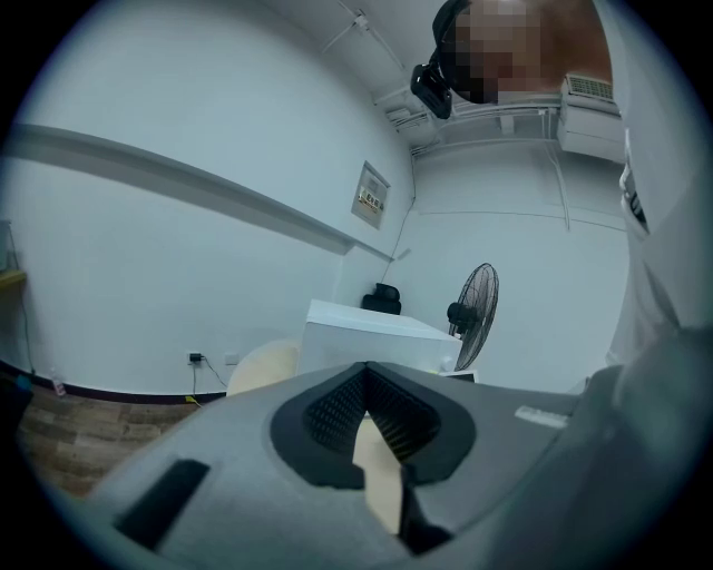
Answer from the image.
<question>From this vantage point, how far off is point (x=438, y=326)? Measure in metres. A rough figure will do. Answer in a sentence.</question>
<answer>The z-distance from the camera to point (x=438, y=326) is 1.63 metres.</answer>
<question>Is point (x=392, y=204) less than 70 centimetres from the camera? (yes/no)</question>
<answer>no</answer>
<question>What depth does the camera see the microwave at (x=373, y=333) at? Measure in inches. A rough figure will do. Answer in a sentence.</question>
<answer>Seen from the camera, the microwave at (x=373, y=333) lies at a depth of 15 inches.</answer>
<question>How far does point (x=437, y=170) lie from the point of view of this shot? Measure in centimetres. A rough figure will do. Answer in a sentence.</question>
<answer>The distance between the lens and point (x=437, y=170) is 181 centimetres.</answer>
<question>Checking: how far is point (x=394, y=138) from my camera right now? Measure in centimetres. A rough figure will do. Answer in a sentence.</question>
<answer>The distance from the camera to point (x=394, y=138) is 160 centimetres.</answer>
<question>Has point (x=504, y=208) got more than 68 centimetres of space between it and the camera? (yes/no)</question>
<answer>yes</answer>
